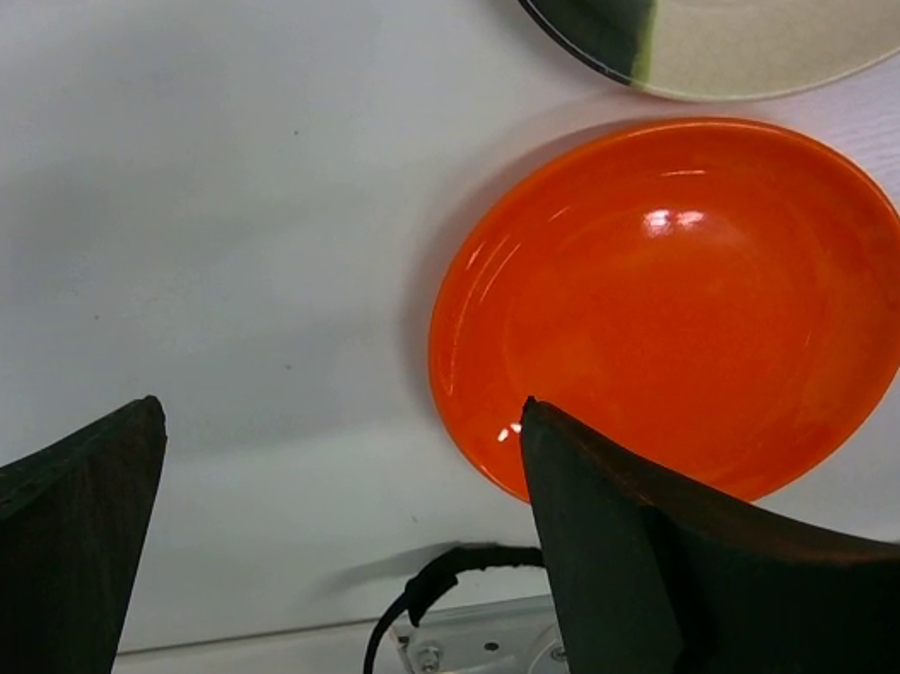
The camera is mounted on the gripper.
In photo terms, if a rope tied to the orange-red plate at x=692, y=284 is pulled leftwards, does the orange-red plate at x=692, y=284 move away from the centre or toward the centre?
Toward the centre

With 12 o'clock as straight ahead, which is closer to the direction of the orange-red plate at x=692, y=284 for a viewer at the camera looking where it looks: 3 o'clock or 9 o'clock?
3 o'clock

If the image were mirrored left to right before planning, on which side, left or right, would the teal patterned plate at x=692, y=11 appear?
Left

